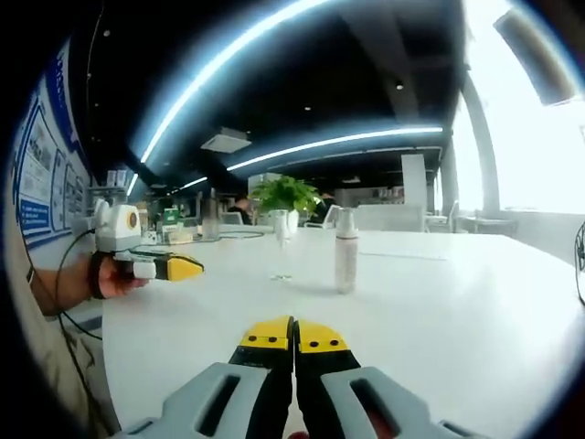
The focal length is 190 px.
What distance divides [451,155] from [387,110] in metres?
1.90

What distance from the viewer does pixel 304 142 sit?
13.060 ft

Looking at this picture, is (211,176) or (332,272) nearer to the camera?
(332,272)

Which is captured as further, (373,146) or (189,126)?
(373,146)

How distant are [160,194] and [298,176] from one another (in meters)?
4.29

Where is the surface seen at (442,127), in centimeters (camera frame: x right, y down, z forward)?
(287.3, -197.4, 274.6)

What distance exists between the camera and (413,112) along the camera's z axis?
2.53 meters

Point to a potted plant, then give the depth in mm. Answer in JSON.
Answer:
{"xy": [287, 195], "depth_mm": 949}

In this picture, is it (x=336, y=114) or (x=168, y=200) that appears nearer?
(x=336, y=114)

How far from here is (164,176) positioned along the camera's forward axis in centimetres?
482.9

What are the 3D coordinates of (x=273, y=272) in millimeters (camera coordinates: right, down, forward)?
(-53, 93, 381)

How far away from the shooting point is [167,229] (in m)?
0.74

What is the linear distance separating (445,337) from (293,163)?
17.155ft

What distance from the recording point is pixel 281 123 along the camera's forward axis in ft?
10.80

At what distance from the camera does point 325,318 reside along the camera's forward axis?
0.20 metres

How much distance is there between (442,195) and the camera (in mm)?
3952

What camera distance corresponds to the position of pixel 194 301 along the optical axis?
0.23m

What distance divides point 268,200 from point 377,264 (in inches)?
26.42
